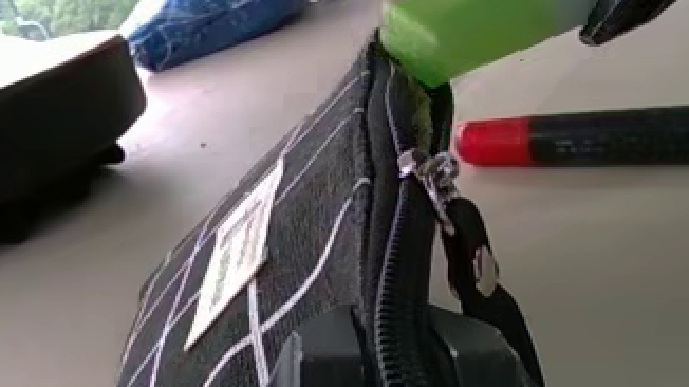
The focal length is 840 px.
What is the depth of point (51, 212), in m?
0.424
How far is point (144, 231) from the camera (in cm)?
36.3
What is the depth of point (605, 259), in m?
0.227
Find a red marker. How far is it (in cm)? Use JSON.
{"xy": [654, 134], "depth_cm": 24.9}
